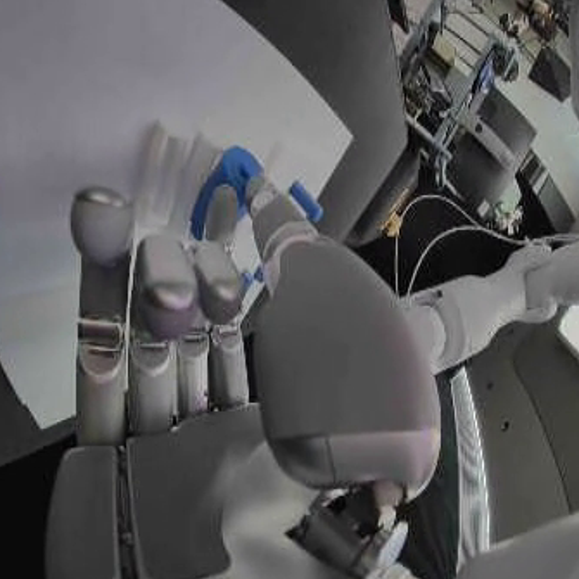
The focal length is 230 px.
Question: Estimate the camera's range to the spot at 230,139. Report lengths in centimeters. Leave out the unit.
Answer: 15.1

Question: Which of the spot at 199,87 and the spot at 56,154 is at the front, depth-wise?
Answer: spot at 56,154

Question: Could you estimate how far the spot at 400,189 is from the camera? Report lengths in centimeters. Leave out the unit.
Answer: 129.8

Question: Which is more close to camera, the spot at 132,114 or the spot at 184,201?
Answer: spot at 132,114

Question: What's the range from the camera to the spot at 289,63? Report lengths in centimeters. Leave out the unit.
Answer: 14.3

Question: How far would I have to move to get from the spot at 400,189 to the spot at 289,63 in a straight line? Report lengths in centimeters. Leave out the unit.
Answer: 138.2

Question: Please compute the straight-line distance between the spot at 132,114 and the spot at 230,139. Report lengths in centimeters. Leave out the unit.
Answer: 7.5

